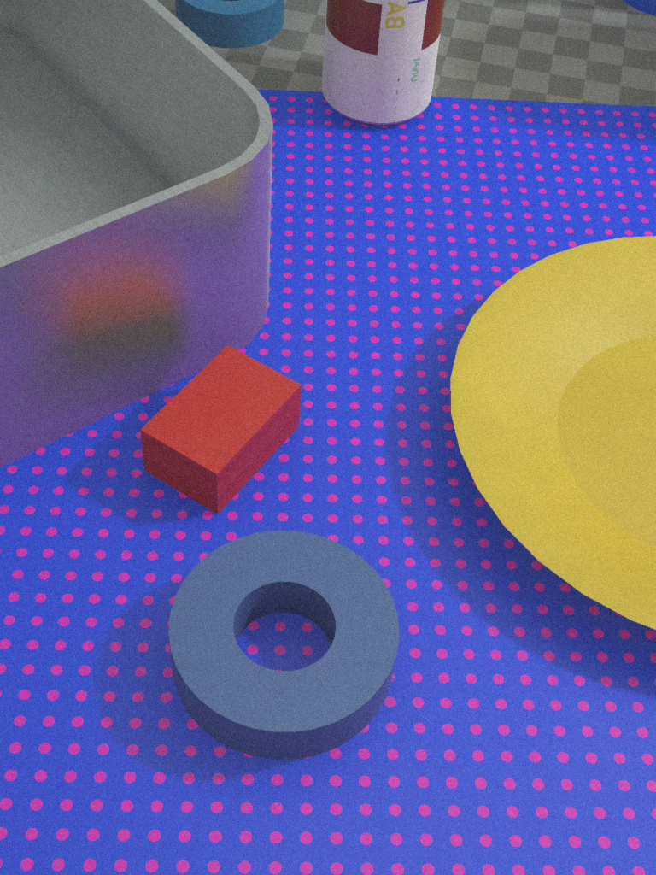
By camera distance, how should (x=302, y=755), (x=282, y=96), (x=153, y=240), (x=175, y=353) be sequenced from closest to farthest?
(x=302, y=755), (x=153, y=240), (x=175, y=353), (x=282, y=96)

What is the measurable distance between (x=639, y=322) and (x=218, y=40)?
263mm

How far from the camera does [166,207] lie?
15.63 inches

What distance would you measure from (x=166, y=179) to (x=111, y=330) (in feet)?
0.425

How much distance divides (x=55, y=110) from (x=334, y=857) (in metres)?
0.369

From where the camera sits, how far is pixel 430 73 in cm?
56.1

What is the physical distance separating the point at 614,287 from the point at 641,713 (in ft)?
0.604

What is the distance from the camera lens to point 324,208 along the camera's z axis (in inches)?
20.98

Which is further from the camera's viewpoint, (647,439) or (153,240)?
(647,439)

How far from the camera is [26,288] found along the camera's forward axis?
1.256 ft

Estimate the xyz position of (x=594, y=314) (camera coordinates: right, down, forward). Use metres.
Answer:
(0.107, -0.049, 0.486)

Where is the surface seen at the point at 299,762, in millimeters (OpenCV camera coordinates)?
(-9, 99, 368)

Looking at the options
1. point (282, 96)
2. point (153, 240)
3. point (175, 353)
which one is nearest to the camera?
point (153, 240)

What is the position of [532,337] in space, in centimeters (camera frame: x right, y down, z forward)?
(8.0, -3.9, 47.2)

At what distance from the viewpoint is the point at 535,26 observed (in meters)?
0.636

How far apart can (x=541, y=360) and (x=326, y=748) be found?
0.592 ft

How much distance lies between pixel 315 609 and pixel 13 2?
1.169ft

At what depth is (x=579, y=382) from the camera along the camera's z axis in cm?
46.9

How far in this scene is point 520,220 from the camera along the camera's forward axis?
53.5 centimetres

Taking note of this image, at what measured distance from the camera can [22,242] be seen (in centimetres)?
50.4

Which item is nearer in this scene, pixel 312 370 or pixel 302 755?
pixel 302 755

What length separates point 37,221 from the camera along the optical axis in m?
0.512
